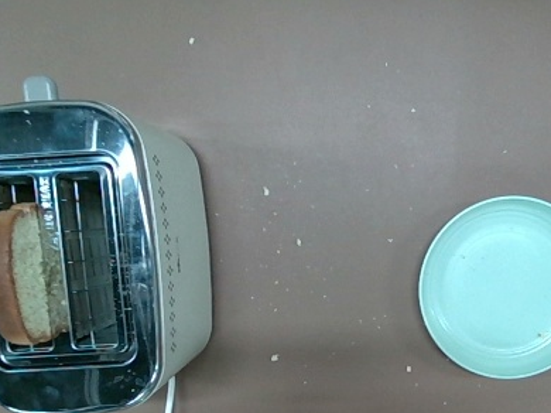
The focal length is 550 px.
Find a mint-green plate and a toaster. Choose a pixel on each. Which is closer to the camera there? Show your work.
Mint-green plate: at (512, 269), depth ≈ 60.0 cm
Toaster: at (113, 184), depth ≈ 41.6 cm
Compare the depths: 41.6 < 60.0
Closer to the camera: toaster
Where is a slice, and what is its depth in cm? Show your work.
Position in the image: (21, 266)
Edges: (14, 205), (33, 344)
Size in pixels = √((33 - 14)² + (344 - 205)²) = 140 px
Real size ≈ 10.2 cm
Distance from the camera = focal length · real size / size in pixels = 550 · 10.2 / 140 = 40.1 cm
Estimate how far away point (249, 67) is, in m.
0.58
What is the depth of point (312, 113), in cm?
58.9
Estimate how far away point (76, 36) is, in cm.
57.8
